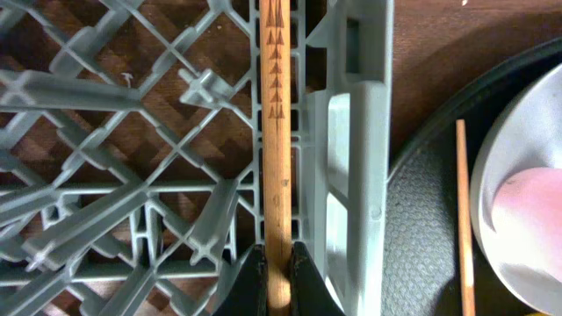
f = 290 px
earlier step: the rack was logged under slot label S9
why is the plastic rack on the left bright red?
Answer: it isn't, it's grey
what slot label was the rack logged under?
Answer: slot label S9
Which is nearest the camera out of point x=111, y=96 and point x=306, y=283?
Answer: That's point x=306, y=283.
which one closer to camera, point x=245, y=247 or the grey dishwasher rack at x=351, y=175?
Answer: The grey dishwasher rack at x=351, y=175, I think.
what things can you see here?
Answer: there's a plastic rack, long thin wooden sticks, a black tray or plate, and something round in white and pink on a dark brown surface.
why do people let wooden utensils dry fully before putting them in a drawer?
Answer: trapped moisture can make the wood grow mold or warp.
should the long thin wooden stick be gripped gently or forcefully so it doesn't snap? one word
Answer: gently
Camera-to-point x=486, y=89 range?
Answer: 184 millimetres from the camera.
